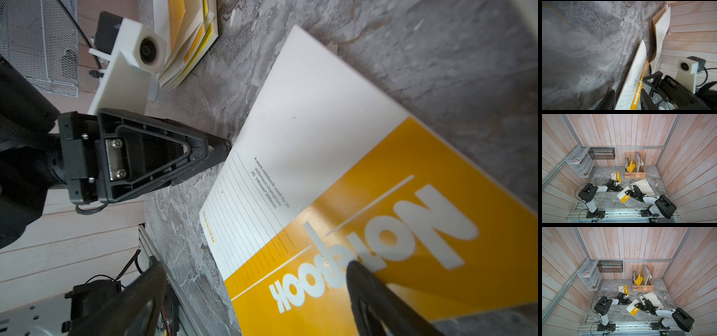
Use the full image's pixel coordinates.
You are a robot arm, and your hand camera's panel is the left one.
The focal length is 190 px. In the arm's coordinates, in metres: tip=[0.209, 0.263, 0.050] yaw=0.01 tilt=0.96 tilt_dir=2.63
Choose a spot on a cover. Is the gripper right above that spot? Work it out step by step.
Cover: pixel (305, 122)
Spot straight below the gripper: (307, 249)
Error right in the picture ≈ -0.003 m
Error up in the picture ≈ 0.075 m
Picture right, in the arm's axes = (cos(yaw), sin(yaw)) = (cos(0.01), sin(0.01)) = (1.000, 0.010)
Picture up, in the arm's axes = (-sin(yaw), cos(yaw)) = (-0.010, 1.000)
Move = error right · picture right + error up · picture up = -0.003 · (1.000, 0.010) + 0.075 · (-0.010, 1.000) = (-0.004, 0.075) m
Target = tip + move = (0.209, 0.263) + (-0.004, 0.075) = (0.205, 0.338) m
Length of the move = √((-0.004)² + 0.075²) = 0.075 m
Lined up (within 0.02 m)? 0.075 ≥ 0.02, so no
